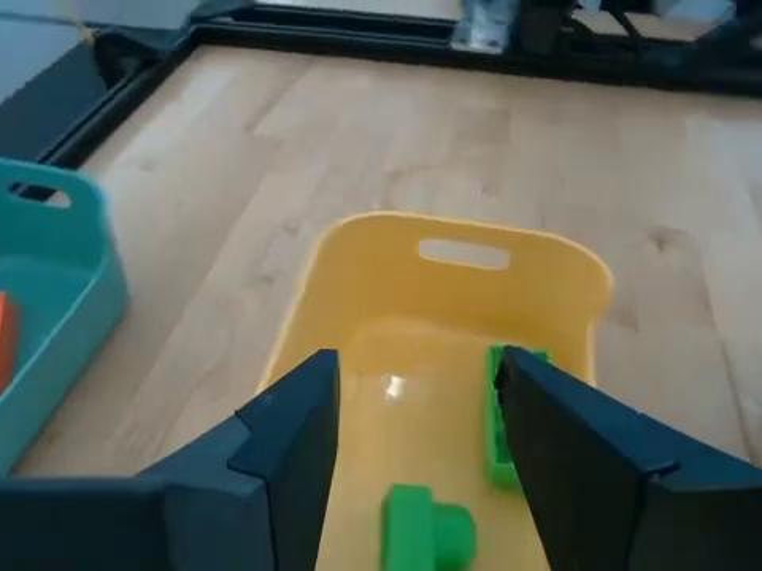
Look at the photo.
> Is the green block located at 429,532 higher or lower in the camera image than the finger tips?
lower
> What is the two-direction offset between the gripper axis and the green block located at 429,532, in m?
0.013 meters to the right; 0.109 meters down
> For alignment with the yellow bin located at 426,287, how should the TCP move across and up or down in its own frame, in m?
0.020 meters to the right; 0.043 meters down
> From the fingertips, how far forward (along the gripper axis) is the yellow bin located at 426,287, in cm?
18.0 centimeters
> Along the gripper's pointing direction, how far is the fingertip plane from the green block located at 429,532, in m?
0.067 meters
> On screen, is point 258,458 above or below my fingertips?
below
